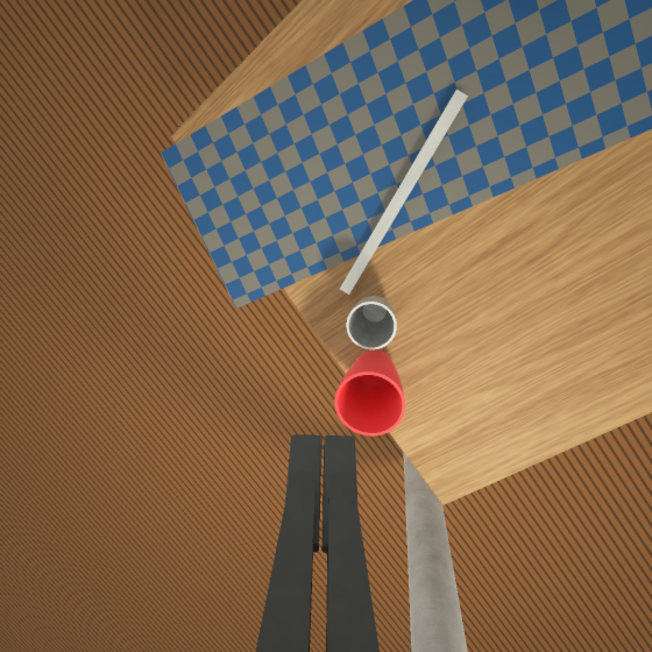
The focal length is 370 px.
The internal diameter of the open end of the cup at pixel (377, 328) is 48 mm.
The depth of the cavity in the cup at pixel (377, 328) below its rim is 74 mm.
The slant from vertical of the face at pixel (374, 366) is 4°.
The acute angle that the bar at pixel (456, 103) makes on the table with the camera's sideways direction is 60°.
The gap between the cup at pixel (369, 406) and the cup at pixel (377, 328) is 16 mm.
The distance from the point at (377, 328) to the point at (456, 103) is 252 mm.
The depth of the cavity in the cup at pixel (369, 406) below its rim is 96 mm.
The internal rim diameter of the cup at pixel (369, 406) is 67 mm.
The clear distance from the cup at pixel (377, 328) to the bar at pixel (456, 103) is 17 mm.
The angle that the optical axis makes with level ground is 72°.
